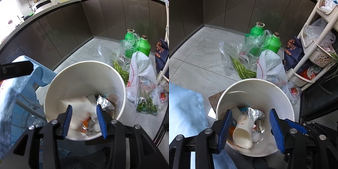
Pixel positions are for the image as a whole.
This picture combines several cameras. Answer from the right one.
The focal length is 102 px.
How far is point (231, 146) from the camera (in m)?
0.181
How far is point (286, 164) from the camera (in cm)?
57.3
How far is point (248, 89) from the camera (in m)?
0.299
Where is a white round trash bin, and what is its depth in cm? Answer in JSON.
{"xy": [254, 85], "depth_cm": 28.6}
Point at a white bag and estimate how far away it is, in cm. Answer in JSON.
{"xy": [270, 66], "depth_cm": 70.1}
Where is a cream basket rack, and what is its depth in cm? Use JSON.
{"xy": [327, 30], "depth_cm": 34.9}
